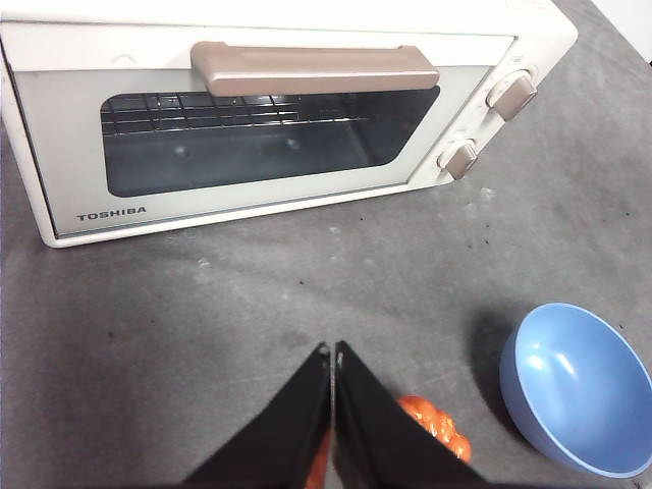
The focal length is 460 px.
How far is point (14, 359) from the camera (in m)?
0.29
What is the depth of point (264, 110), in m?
0.43
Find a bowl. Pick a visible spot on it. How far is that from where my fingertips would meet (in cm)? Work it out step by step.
Where the fingertips would meet: pixel (337, 356), depth ≈ 12.3 cm
Bowl: pixel (577, 393), depth ≈ 41.4 cm
Ahead = object depth − fingertip depth = 41.4 − 12.3 = 29.1 cm
Right of the fingertips ≈ 21.6 cm
Down from the fingertips ≈ 10.3 cm
Distance = √(ahead² + right² + down²) = √(29.1² + 21.6² + 10.3²) = 37.7 cm
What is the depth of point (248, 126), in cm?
42.3
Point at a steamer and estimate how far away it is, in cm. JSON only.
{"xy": [274, 111], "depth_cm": 43.2}
